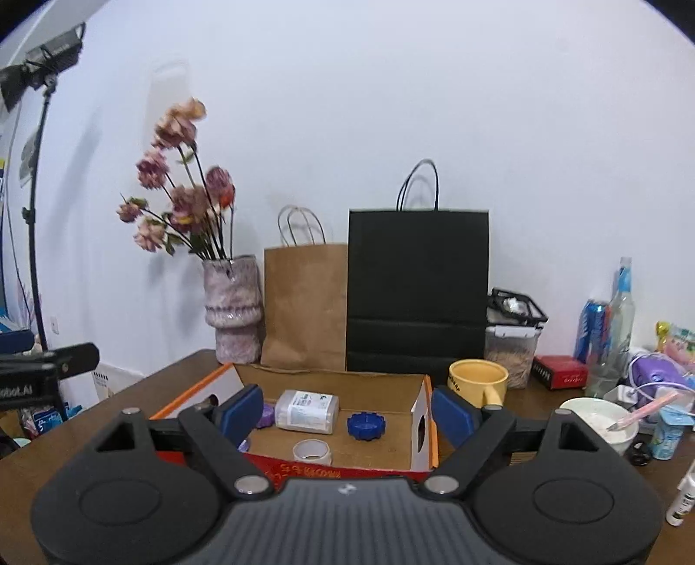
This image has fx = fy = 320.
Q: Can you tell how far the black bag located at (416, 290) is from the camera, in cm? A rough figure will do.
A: 56cm
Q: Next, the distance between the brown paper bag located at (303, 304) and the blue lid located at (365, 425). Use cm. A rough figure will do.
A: 31cm
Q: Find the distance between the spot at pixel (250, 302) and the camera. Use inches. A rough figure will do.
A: 27in
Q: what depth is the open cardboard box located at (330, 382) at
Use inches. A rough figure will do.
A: 20in
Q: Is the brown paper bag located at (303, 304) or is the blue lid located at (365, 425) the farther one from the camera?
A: the brown paper bag
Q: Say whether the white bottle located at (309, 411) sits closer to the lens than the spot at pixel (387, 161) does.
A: yes
